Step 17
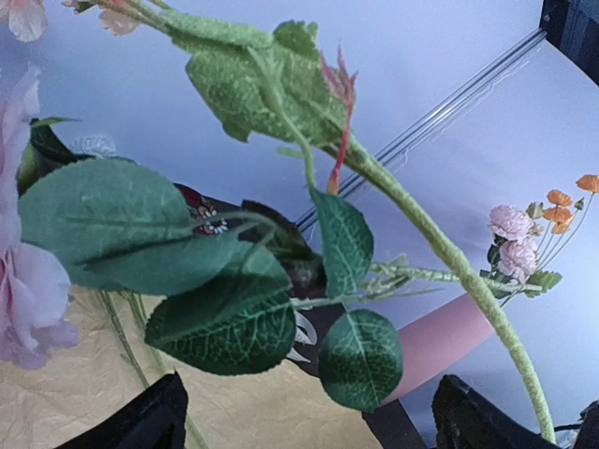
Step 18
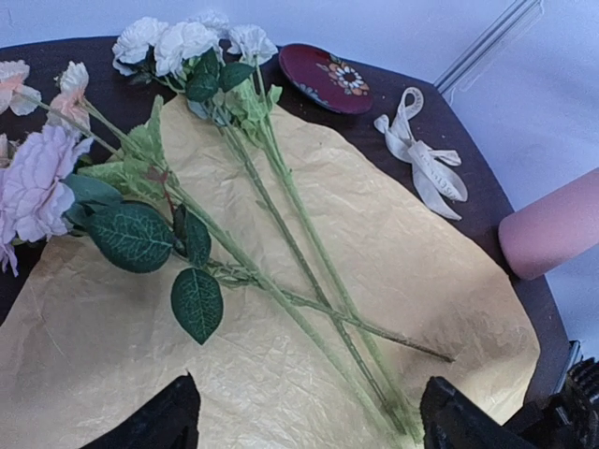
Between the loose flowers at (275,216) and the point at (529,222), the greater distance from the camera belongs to the point at (529,222).
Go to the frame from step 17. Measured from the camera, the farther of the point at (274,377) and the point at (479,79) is the point at (479,79).
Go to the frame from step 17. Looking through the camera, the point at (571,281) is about 0.550 m away.
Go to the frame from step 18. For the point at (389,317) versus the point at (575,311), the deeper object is the point at (575,311).
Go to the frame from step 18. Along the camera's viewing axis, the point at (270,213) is 0.283 m out.
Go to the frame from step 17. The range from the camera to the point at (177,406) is 0.087 m.
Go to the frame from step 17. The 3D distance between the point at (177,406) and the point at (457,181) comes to 0.779 m.
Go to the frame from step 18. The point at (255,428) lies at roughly 0.193 m from the camera.
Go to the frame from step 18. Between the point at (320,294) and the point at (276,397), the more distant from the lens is the point at (320,294).
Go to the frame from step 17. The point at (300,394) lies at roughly 0.412 m from the camera.
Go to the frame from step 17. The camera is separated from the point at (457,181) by 0.719 m.
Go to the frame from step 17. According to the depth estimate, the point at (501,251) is 0.450 m from the camera.
